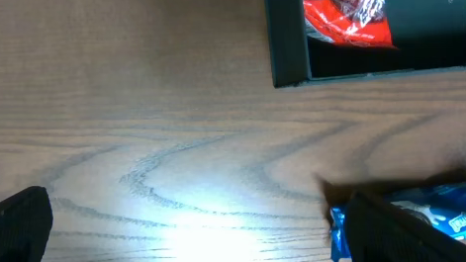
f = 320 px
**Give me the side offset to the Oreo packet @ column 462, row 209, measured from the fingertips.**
right by 0.220 m

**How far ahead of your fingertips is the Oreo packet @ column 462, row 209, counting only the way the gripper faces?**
0.122 m

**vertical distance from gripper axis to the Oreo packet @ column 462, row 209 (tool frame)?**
down by 0.128 m

